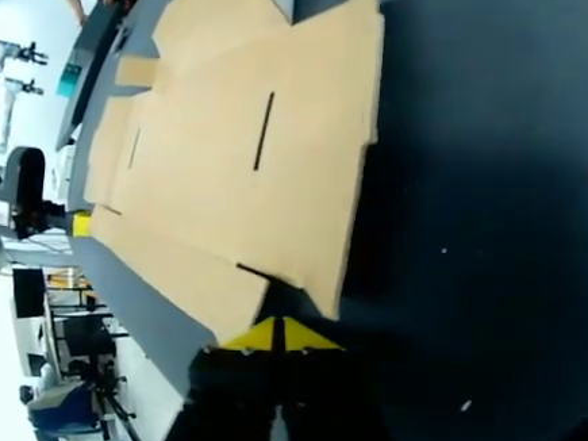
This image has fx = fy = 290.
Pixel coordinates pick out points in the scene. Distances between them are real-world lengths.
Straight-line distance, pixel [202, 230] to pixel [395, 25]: 0.15 m.
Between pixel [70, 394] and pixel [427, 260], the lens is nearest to pixel [427, 260].
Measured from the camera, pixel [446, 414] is 0.07 m away.
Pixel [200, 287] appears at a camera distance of 0.15 m.
